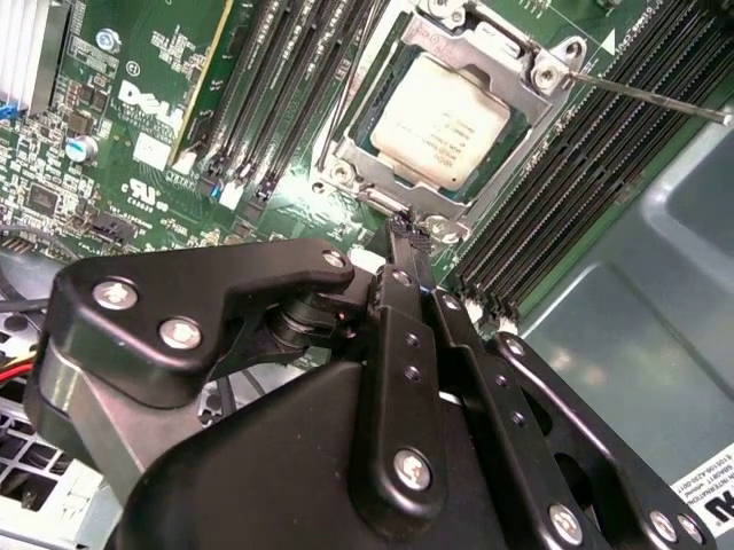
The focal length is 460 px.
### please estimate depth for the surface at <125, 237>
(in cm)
About 20.6cm.

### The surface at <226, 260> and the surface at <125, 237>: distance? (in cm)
About 14.0cm.

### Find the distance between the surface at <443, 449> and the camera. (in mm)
About 70mm.

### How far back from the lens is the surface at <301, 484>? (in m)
About 0.061m.

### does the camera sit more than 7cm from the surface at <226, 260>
Yes.

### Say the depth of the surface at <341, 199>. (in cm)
About 19.4cm.

